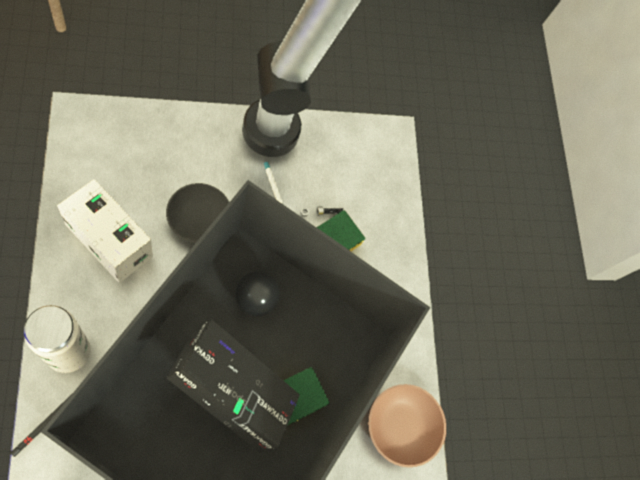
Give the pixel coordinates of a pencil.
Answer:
[35, 432]

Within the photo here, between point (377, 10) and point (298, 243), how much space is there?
1.41 m

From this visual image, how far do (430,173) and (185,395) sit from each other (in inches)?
48.21

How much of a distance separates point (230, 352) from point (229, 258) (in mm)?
203

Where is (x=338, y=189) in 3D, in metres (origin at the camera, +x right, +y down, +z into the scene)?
(0.031, -0.084, 1.129)

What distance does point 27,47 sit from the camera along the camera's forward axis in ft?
6.20

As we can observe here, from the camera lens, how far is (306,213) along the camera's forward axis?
1.10m

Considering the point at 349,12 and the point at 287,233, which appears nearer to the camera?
the point at 349,12

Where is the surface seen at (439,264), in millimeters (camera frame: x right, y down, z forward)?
(335, 69, 1900)

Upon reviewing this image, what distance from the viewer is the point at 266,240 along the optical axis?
3.426ft

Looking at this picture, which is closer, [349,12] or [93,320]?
[349,12]

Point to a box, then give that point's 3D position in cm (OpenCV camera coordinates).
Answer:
(106, 230), at (-30.0, -1.3, 95.1)

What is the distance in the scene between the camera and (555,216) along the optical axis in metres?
2.03

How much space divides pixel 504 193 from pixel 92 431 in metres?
1.45

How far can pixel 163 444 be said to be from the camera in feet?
3.08

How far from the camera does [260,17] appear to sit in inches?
81.53

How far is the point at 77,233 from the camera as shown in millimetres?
987

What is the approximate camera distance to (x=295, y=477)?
958 mm

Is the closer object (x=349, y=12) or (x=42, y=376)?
(x=349, y=12)
